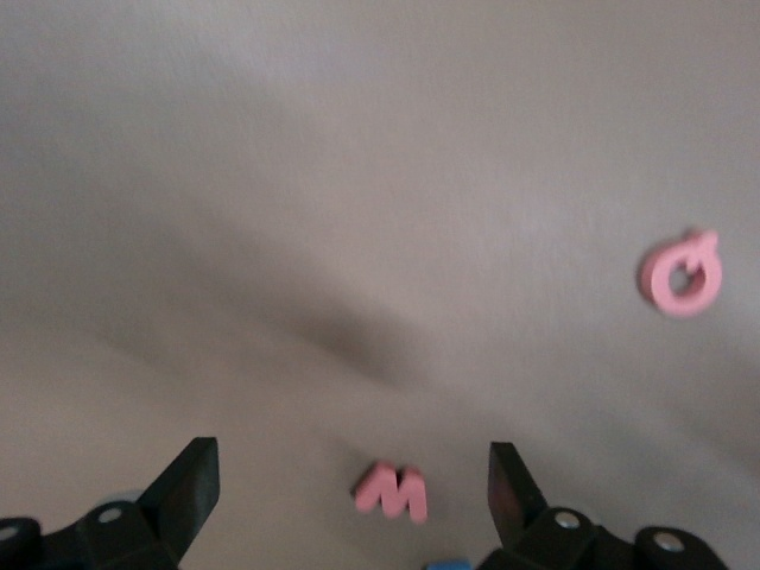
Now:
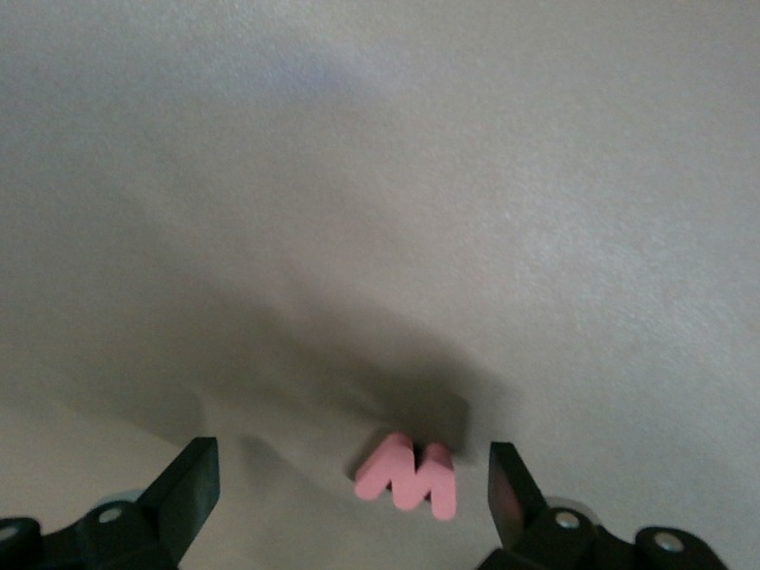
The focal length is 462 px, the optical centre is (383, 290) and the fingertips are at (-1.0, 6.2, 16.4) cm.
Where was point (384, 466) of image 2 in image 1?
[375, 484]
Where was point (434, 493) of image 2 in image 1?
[411, 503]
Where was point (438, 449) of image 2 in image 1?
[414, 471]
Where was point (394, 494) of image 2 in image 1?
[383, 506]
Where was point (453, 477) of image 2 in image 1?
[423, 490]
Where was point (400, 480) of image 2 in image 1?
[387, 494]
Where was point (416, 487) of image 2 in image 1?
[398, 499]
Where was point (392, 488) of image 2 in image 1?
[382, 501]
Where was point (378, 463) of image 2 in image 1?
[371, 482]
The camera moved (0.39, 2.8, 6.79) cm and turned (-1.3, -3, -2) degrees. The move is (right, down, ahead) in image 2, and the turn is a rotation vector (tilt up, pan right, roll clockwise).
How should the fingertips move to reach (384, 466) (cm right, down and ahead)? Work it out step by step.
Same point in image 1: (375, 484)
Lens distortion: small
Without the rotation = (375, 484) rotated by (1.3, 3, 2) degrees = (393, 472)
Parallax in x = 393 - 384 = 9 px, too small to triangulate
Estimated depth ≈ 15.0 cm
Right of the camera = (x - centre x) × depth / focal length = (384 - 383) × 15.0 / 462 = 0.0 cm
Down from the camera = (y - centre y) × depth / focal length = (466 - 290) × 15.0 / 462 = 5.7 cm
From the fingertips = (right, down, depth) - fingertips = (0.0, 5.7, 15.0) - (-1.0, 6.2, 16.4) = (1.0, -0.5, -1.4) cm
Would closing now pinch that exact spot? yes
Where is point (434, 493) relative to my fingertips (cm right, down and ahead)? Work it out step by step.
Same point in image 1: (411, 503)
Lens distortion: small
Without the rotation = (411, 503) rotated by (1.3, 3, 2) degrees = (428, 493)
Parallax in x = 428 - 434 = -6 px, too small to triangulate
Estimated depth ≈ 15.2 cm
Right of the camera = (x - centre x) × depth / focal length = (434 - 383) × 15.2 / 462 = 1.7 cm
Down from the camera = (y - centre y) × depth / focal length = (493 - 290) × 15.2 / 462 = 6.7 cm
From the fingertips = (right, down, depth) - fingertips = (1.7, 6.7, 15.2) - (-1.0, 6.2, 16.4) = (2.7, 0.5, -1.2) cm
Would closing now pinch that exact spot? maybe
